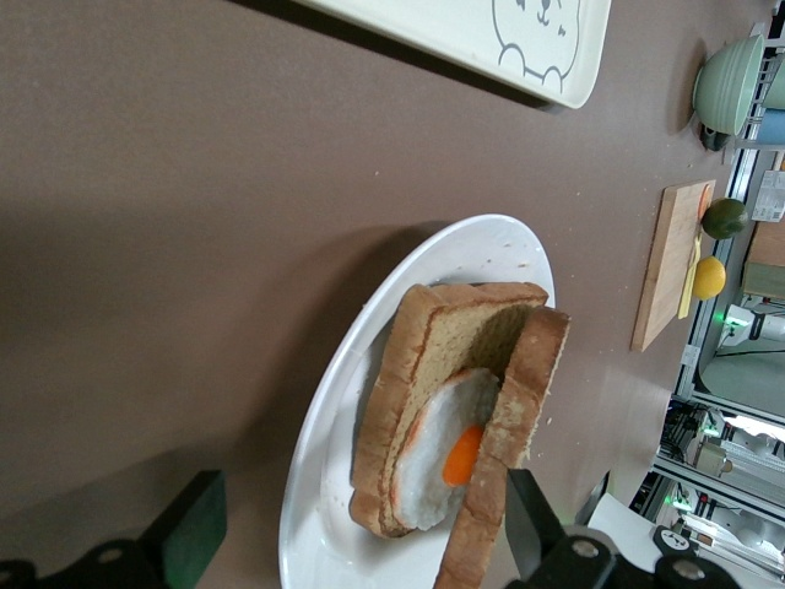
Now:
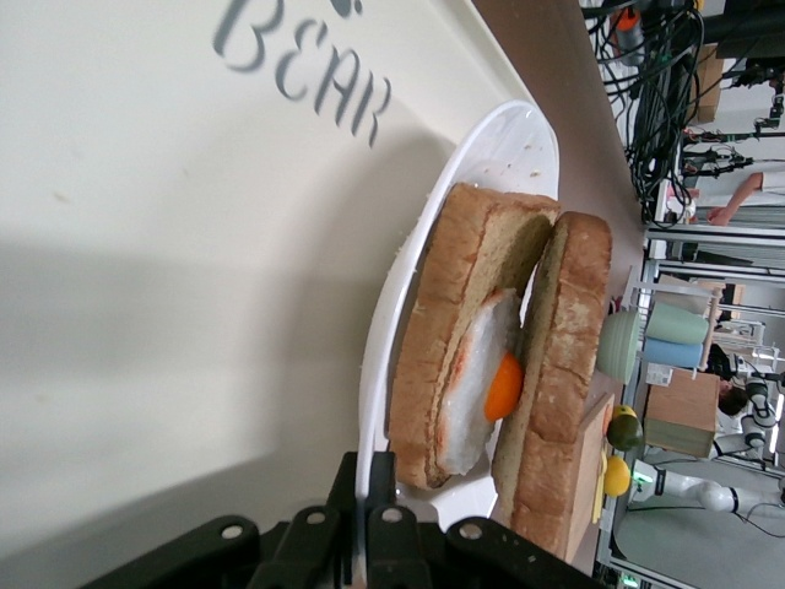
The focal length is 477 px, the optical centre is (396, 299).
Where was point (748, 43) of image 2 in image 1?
out of view
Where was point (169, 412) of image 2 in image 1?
out of view
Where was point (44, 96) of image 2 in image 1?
out of view
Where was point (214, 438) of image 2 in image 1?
out of view
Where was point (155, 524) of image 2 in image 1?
out of view
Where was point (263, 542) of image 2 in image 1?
on the gripper
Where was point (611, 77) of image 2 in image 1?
out of view
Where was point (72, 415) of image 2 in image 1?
out of view
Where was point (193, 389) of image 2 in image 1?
out of view
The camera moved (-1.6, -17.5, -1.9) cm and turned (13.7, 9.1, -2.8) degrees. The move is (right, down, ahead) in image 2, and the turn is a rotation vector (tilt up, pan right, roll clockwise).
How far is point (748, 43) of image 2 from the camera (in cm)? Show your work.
Same point in image 1: out of view, so can't triangulate
Depth ≈ 77.1 cm
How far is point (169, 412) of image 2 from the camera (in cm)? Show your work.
Same point in image 1: out of view, so can't triangulate
Depth ≈ 12.9 cm
